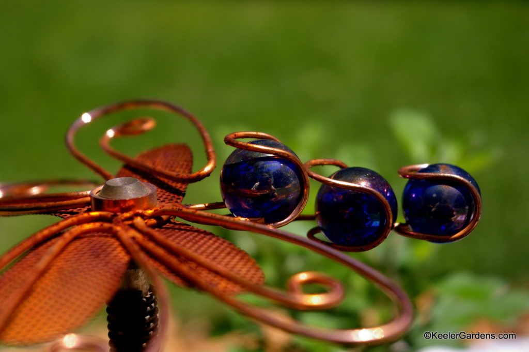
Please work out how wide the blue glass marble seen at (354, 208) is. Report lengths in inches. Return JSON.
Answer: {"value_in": 0.6}
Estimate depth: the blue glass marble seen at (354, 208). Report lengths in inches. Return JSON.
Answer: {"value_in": 7.1}
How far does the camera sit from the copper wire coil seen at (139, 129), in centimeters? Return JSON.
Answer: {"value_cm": 22.5}
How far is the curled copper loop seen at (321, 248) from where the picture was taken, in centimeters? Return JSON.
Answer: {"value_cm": 15.9}
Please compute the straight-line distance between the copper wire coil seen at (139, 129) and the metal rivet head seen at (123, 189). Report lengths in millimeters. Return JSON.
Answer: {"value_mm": 52}
